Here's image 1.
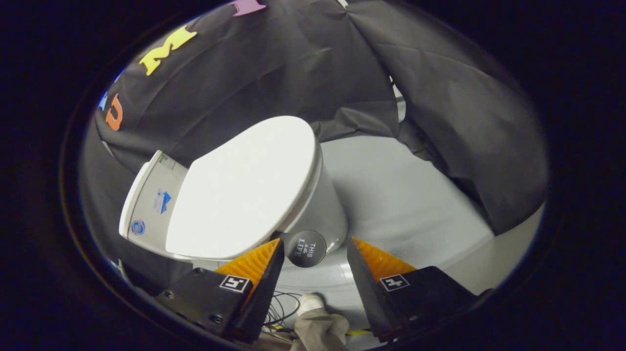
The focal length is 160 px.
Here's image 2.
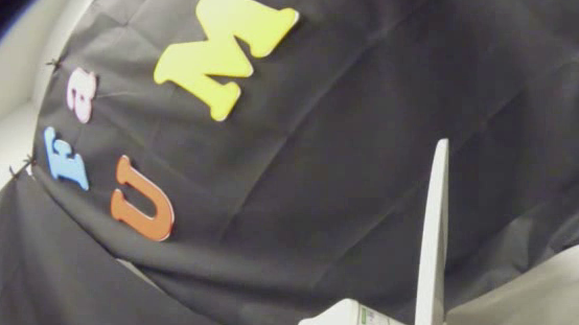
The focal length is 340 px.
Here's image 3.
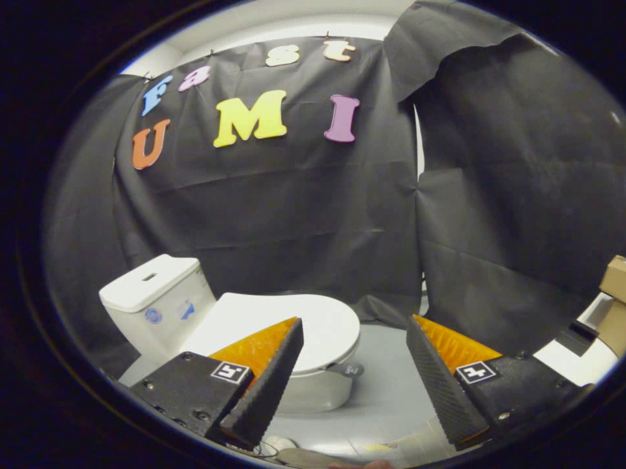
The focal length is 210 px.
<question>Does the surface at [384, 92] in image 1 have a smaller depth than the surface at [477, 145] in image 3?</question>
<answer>no</answer>
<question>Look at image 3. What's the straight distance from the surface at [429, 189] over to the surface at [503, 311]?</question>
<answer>662 millimeters</answer>
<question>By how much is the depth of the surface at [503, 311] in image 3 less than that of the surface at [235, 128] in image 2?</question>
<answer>657 millimeters</answer>
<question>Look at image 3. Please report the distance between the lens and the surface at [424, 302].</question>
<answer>986 millimeters</answer>
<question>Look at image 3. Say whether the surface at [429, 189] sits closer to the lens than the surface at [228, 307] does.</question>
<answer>no</answer>
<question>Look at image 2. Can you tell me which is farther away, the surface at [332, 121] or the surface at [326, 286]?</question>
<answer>the surface at [326, 286]</answer>
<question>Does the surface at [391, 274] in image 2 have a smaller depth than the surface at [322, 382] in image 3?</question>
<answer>no</answer>
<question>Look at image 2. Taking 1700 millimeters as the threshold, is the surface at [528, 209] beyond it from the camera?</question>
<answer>no</answer>
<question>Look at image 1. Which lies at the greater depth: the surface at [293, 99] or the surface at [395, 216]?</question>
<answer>the surface at [293, 99]</answer>
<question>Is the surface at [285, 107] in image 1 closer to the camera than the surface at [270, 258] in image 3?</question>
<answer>yes</answer>
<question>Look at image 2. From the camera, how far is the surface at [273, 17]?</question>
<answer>872 millimeters</answer>
